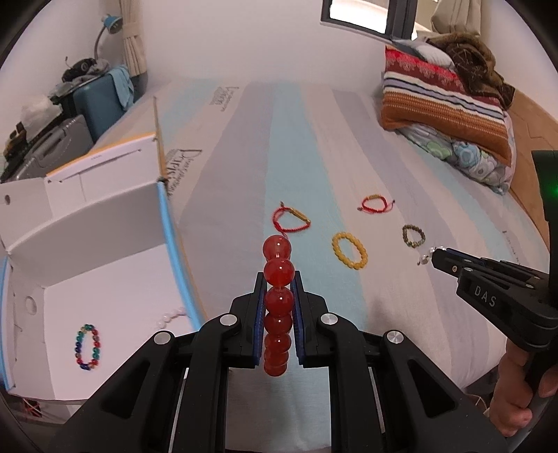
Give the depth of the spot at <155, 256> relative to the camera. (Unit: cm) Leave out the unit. 29.9
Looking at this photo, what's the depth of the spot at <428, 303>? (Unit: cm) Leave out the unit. 28.3
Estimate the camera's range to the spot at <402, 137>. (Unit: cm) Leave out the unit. 77.0
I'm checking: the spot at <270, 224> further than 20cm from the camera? yes
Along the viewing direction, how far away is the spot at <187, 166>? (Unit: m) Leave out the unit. 0.472
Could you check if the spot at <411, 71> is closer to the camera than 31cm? no
